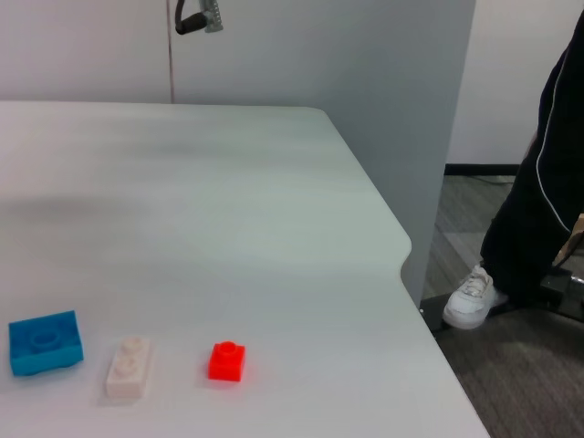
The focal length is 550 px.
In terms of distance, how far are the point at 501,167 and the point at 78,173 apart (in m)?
2.251

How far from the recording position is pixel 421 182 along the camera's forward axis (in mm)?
834

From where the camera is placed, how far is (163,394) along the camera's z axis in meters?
0.260

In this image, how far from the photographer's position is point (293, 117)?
69.6cm

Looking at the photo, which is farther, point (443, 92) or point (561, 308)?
point (561, 308)

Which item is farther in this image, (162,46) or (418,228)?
(418,228)

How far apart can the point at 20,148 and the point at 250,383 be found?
0.402 metres

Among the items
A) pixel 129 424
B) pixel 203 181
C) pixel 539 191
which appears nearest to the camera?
pixel 129 424

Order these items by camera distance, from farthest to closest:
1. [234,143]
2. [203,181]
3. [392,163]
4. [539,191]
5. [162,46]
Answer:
[539,191] → [392,163] → [162,46] → [234,143] → [203,181]

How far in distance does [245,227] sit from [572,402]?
1.090 metres

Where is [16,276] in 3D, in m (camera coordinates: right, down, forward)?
(-0.166, 0.033, 0.345)

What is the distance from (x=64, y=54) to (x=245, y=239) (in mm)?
451

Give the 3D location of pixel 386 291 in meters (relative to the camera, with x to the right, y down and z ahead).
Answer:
(0.062, 0.043, 0.347)

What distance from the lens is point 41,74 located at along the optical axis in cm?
71.0

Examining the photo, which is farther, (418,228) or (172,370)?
(418,228)

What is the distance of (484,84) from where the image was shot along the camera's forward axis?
2221 mm

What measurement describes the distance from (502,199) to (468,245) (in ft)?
1.600

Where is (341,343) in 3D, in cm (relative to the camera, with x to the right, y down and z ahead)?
(3.0, 6.5, 30.0)

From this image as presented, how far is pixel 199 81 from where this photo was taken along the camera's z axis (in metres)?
0.742

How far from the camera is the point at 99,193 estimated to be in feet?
1.516

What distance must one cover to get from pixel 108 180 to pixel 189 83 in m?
0.295

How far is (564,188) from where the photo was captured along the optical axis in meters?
1.244

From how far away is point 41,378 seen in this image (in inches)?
10.48
